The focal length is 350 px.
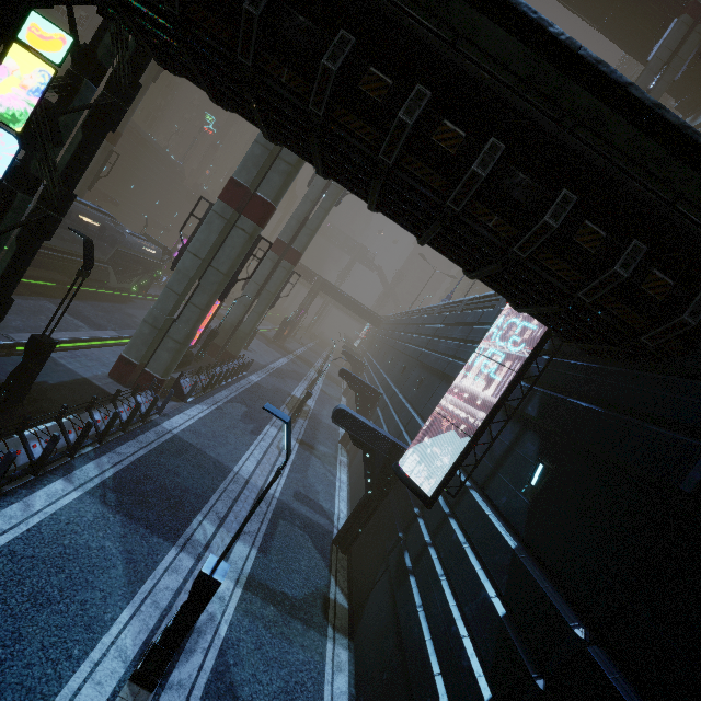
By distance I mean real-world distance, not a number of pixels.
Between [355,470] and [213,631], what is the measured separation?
13375mm

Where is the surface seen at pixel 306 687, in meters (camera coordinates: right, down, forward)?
(-1.05, 7.99, 8.31)

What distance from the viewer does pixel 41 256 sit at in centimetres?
1970

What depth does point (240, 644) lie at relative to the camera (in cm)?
830

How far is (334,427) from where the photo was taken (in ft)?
95.8

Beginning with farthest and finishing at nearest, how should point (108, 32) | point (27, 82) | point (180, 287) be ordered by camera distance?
point (180, 287) > point (108, 32) > point (27, 82)

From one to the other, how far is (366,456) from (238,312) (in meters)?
16.5

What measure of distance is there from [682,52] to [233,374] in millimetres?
39154

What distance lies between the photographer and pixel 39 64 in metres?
5.57

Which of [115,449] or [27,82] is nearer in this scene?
[27,82]

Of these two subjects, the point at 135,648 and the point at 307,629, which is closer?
the point at 135,648

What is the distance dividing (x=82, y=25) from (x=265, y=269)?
150ft

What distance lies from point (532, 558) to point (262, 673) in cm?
660

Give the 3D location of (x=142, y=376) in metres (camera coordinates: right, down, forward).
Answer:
(-9.08, 1.13, 15.34)

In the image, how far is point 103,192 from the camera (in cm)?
4141

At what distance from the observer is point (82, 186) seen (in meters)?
25.1

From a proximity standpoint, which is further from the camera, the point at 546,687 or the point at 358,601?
the point at 358,601

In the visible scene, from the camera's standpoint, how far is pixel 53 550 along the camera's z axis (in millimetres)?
7703

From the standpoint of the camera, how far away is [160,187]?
52.1 meters

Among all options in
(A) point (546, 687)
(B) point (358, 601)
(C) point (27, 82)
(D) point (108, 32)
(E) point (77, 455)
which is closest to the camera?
(A) point (546, 687)

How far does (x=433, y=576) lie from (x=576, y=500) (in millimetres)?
4008

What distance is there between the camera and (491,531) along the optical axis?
7.61 m

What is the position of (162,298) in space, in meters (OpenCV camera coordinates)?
(-8.14, -2.25, 15.18)
